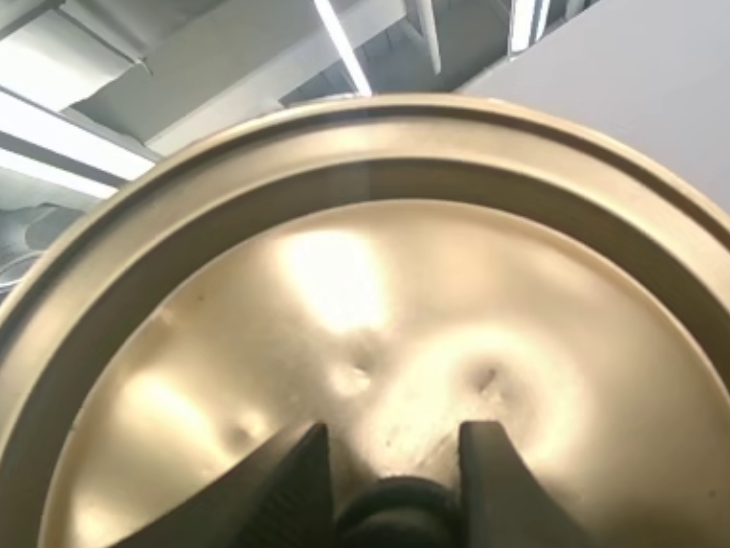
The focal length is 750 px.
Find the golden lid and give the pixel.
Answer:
[424,288]

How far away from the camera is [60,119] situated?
0.289m

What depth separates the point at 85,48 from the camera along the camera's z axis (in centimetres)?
28.5

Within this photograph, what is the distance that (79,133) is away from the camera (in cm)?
29.5

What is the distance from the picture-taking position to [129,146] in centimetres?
31.2

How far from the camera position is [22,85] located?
28.9 cm

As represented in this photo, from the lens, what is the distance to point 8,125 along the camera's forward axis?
283mm

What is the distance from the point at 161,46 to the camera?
295mm

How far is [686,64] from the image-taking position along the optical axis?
18.9 centimetres
